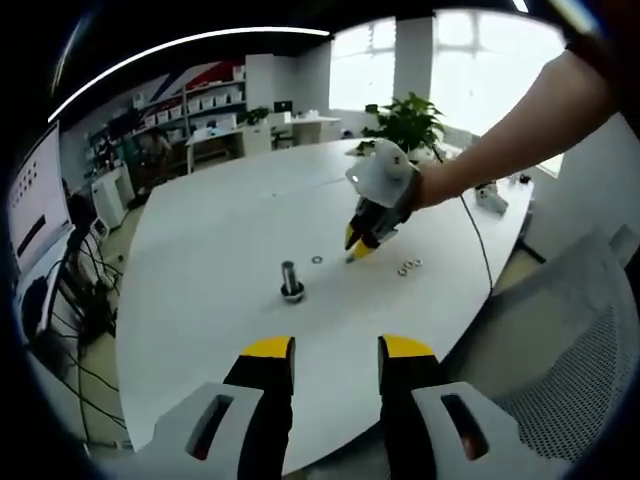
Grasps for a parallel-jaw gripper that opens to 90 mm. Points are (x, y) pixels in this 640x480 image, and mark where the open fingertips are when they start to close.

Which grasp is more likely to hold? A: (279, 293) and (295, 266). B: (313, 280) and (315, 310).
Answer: A

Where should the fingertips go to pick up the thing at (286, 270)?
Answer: [[279, 291], [302, 270]]

